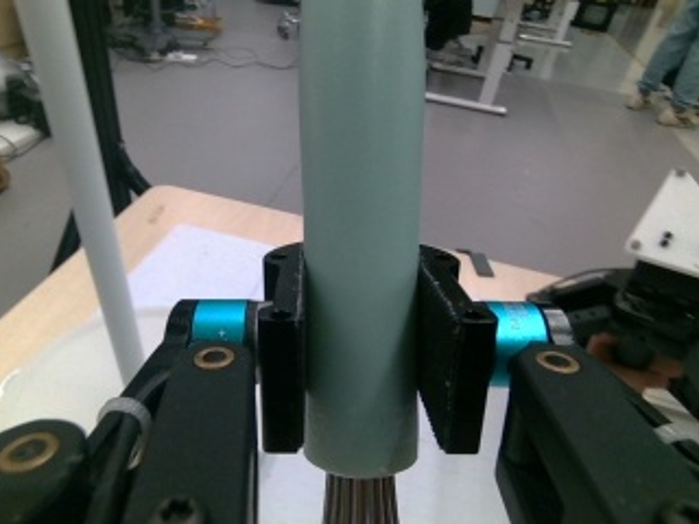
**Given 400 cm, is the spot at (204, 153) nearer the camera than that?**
yep

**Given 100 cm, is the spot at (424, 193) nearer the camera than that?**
nope

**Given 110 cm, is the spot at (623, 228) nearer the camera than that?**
nope

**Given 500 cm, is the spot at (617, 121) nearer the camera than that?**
yep

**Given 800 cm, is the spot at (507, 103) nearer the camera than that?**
yep

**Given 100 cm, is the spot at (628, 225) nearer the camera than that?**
nope

